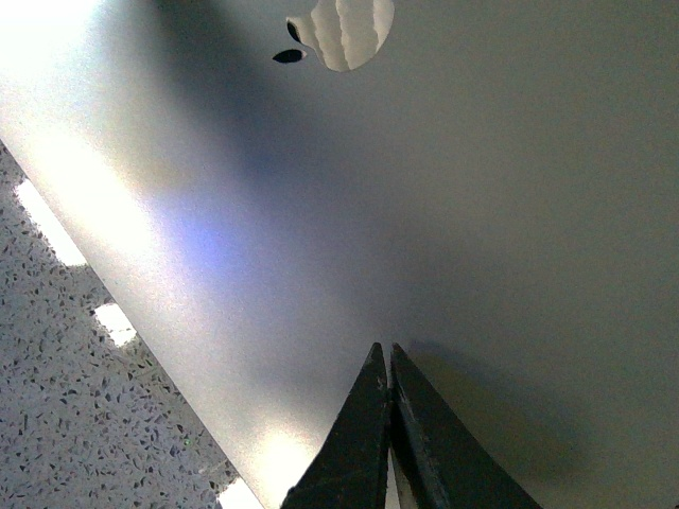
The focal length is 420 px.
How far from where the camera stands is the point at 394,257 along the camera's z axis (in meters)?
0.111

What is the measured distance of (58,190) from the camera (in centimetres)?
13.9

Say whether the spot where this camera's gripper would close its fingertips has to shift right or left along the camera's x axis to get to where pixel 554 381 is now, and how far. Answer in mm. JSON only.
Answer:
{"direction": "right", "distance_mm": 43}

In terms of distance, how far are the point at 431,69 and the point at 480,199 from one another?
4.2cm

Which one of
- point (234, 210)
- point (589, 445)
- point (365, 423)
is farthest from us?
point (234, 210)

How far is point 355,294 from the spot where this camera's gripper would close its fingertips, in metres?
0.017

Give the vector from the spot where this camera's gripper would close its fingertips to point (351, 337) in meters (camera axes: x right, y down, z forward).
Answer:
(-0.005, -0.002, 0.008)

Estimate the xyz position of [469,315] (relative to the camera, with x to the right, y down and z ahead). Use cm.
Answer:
(3.2, 1.4, 10.5)

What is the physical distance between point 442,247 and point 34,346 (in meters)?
0.135

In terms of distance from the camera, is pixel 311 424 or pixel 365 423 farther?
pixel 311 424

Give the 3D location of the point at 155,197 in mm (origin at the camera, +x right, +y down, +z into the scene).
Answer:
(-56, -19, 128)

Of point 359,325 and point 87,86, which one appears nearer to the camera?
point 359,325

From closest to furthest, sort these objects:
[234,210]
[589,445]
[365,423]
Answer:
[365,423], [589,445], [234,210]

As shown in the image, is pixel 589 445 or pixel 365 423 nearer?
pixel 365 423

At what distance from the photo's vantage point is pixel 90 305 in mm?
135

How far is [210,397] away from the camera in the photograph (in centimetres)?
11.8

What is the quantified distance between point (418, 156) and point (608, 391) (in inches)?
2.92

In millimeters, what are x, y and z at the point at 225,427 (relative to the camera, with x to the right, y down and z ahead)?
(-32, 46, 116)

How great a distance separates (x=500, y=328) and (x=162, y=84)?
126 mm

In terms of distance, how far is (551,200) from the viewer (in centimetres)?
10.8

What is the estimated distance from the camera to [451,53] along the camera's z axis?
122 millimetres

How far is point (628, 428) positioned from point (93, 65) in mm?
188

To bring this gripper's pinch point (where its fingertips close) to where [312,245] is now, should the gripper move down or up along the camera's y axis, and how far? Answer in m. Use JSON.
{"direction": "up", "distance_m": 0.026}

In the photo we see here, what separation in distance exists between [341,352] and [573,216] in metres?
0.068

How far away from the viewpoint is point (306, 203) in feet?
0.387

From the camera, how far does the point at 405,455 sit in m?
0.079

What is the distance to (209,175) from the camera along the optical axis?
0.125 meters
